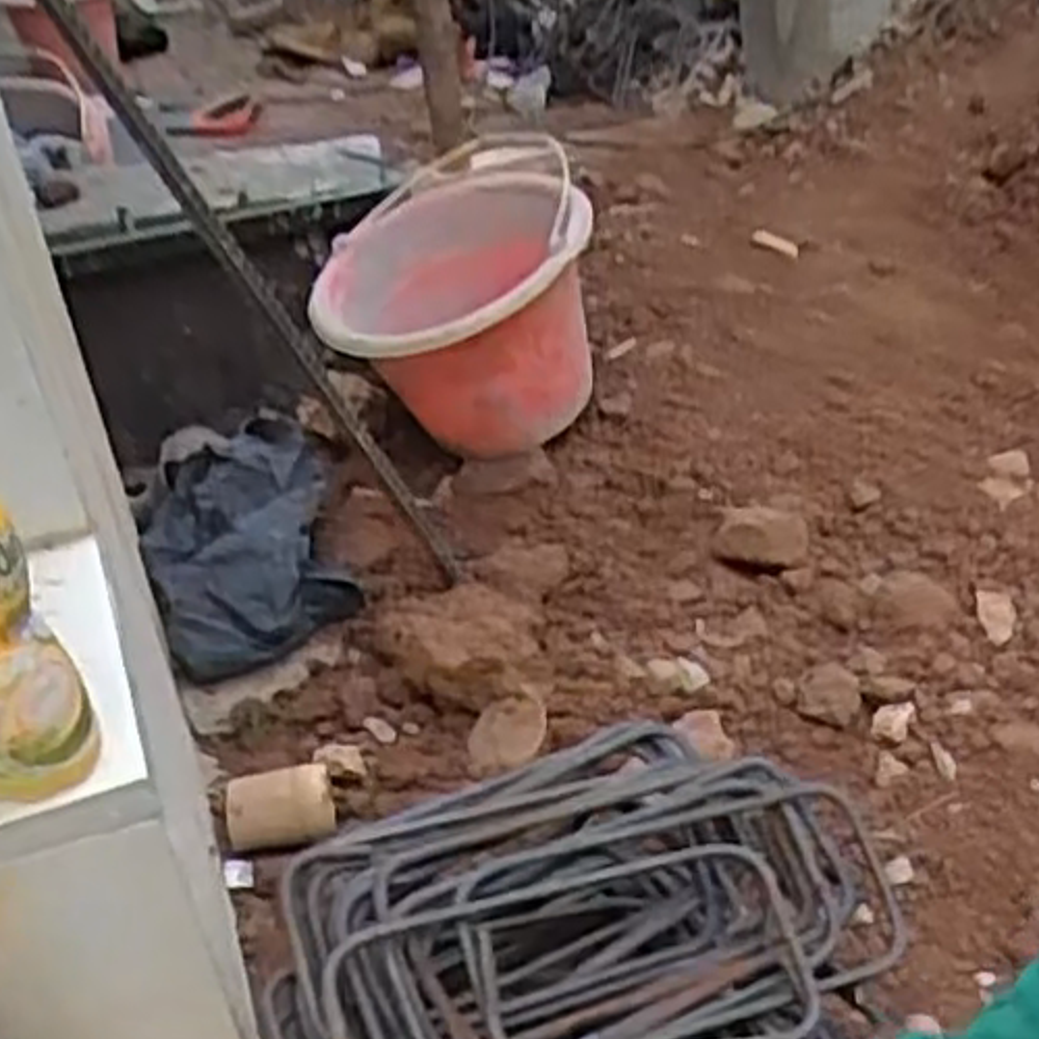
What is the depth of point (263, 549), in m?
1.18
